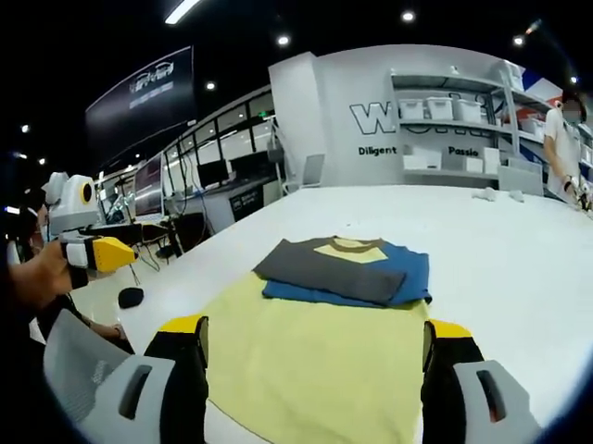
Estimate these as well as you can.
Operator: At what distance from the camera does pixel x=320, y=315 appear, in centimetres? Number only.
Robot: 26.9
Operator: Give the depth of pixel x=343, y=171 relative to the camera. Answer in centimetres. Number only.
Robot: 271.4
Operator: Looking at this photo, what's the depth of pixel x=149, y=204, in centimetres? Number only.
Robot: 55.8
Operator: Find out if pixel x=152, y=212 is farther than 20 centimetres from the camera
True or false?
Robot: True
